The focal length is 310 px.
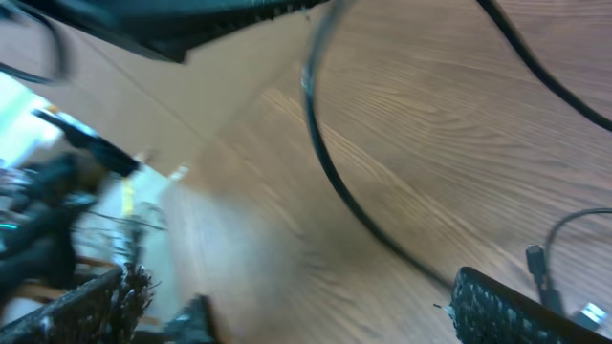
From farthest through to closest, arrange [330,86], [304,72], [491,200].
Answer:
[304,72], [330,86], [491,200]

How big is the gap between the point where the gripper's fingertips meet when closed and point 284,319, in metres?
0.37

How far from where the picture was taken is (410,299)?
0.35 m

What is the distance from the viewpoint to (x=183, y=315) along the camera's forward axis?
0.50 m

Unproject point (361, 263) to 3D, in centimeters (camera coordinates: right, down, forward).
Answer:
(7.7, 12.2, 40.8)

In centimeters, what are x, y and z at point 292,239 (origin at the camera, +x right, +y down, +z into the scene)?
(-1.8, 11.0, 49.6)

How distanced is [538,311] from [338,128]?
52.6 cm

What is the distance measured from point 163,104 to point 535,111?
0.73m

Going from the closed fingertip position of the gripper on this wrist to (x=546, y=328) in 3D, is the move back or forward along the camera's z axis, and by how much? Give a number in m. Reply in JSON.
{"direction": "back", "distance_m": 0.033}

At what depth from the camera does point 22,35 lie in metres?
0.57

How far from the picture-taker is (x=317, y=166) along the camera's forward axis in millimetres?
555

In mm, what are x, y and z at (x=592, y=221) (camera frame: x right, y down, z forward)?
(283, 49, 301)

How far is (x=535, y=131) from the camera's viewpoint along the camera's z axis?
1.242 ft

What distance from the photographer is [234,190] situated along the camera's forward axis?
655 millimetres

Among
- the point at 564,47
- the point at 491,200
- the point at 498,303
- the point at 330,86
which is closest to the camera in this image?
the point at 498,303

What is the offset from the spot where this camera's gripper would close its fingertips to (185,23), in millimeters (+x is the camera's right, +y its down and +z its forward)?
(-42, -87, 15)

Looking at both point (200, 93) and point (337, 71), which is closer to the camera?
point (337, 71)

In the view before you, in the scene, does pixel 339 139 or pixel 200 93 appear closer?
pixel 339 139

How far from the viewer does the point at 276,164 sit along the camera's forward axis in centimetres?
62.4

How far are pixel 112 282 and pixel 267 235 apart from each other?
45.6 cm

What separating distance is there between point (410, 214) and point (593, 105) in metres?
0.24

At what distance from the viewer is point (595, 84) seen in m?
0.37

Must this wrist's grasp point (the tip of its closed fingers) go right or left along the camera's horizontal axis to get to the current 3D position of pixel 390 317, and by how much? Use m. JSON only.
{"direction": "right", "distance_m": 0.100}

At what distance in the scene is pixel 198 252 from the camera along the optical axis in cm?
60.6

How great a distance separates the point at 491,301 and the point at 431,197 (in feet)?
1.15

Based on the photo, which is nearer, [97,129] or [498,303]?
[498,303]

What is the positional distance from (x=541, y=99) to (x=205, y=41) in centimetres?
44.2
